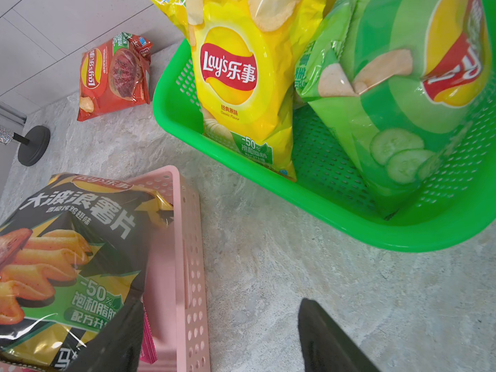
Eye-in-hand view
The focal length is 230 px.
Input: Splitting the photo down the middle, which half would be safe to throw away if the part of the green basket seen at (461, 199) is needed, right or left?
A. left
B. right
Output: A
Input: To slide the green basket seen at (461, 199) toward the centre of the photo, which side of it should you push on, right or left?
A. left
B. right
Output: B
